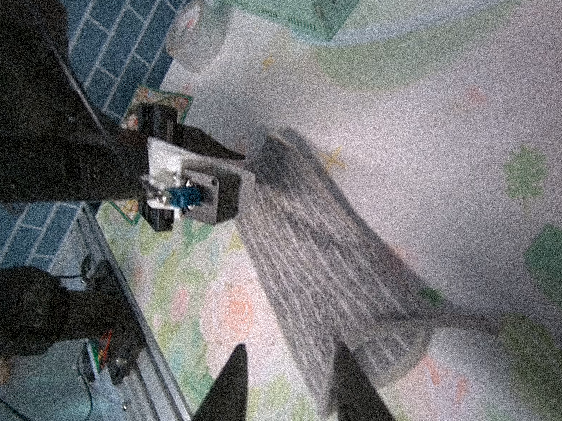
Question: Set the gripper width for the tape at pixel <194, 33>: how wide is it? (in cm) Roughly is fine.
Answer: 10cm

